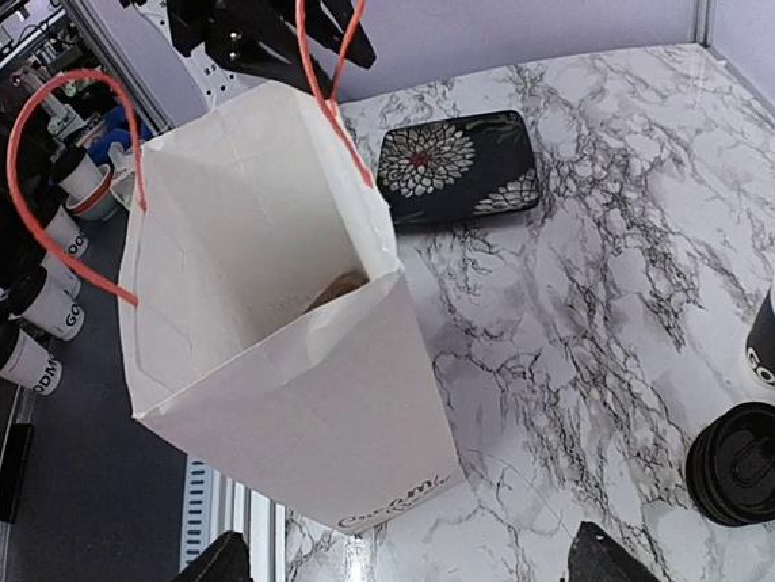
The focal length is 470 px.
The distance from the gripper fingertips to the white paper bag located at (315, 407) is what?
4 in away.

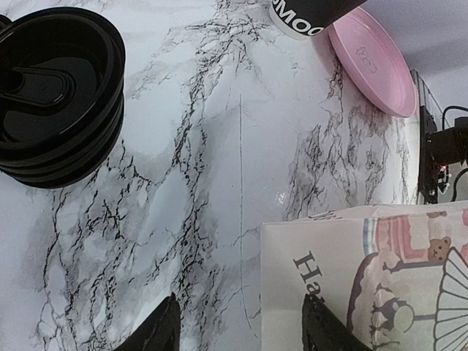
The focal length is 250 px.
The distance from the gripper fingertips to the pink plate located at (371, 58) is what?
15 in away.

